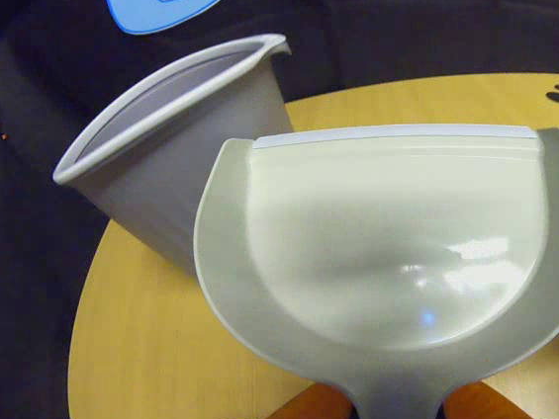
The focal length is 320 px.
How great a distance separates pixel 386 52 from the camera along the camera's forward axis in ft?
1.858

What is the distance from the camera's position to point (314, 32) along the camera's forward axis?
0.546m

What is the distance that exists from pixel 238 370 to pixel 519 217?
0.295 meters

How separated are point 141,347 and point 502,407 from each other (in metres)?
0.409

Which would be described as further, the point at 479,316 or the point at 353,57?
the point at 353,57

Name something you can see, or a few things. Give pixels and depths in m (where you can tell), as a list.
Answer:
- garbage bin (177, 144)
- empty dustpan (395, 233): 0.157 m

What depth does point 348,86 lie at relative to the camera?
0.634 m

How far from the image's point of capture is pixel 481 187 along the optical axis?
14.5cm

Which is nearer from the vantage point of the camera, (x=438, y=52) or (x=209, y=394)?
(x=209, y=394)

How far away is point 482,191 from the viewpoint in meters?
0.145

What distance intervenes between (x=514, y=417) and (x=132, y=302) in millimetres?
474

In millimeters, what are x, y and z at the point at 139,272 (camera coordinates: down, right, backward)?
(98, -227, -458)

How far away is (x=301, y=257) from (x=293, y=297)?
2.7 centimetres

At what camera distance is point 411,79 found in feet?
1.975

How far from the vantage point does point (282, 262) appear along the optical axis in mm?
188

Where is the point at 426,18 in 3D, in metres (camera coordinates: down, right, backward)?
(-0.453, 0.239, -0.482)

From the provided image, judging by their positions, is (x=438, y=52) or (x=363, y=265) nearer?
(x=363, y=265)

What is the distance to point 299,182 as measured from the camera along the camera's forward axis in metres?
0.191
